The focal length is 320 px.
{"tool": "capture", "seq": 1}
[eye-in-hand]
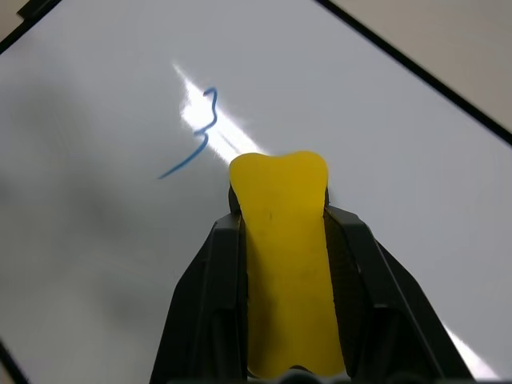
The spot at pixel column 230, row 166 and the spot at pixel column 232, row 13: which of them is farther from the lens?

the spot at pixel column 232, row 13

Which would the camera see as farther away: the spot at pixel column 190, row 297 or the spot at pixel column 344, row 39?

the spot at pixel column 344, row 39

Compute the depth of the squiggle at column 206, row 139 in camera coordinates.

~5.4 inches

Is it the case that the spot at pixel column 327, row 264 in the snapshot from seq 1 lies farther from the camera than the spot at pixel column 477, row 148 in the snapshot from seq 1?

no

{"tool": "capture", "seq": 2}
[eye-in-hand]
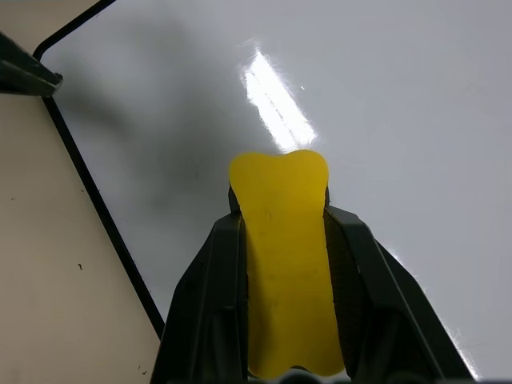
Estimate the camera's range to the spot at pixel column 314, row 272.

~3.4 inches

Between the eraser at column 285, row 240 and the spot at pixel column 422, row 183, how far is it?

~2.5 inches

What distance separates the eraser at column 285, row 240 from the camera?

~3.5 inches

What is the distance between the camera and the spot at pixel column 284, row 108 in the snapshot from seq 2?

~5.1 inches

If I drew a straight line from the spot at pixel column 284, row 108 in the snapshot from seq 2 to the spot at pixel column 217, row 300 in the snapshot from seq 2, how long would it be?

~3.6 inches

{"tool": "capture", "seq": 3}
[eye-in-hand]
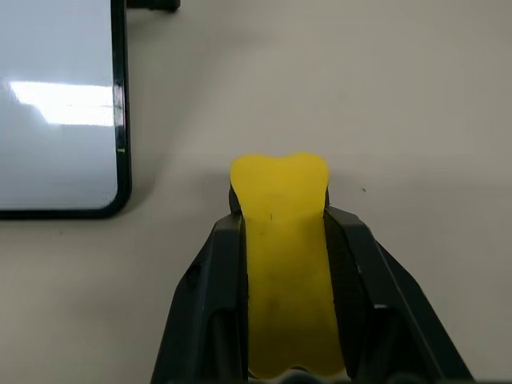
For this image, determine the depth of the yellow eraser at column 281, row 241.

~3.5 inches

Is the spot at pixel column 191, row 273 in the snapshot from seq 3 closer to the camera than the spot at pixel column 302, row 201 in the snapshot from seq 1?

yes

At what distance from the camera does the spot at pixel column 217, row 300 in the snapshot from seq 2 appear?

~2.4 inches

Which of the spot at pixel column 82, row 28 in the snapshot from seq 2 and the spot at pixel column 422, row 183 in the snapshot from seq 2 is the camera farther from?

the spot at pixel column 82, row 28 in the snapshot from seq 2

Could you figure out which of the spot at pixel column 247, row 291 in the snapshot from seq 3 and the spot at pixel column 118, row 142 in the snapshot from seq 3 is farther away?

the spot at pixel column 118, row 142 in the snapshot from seq 3

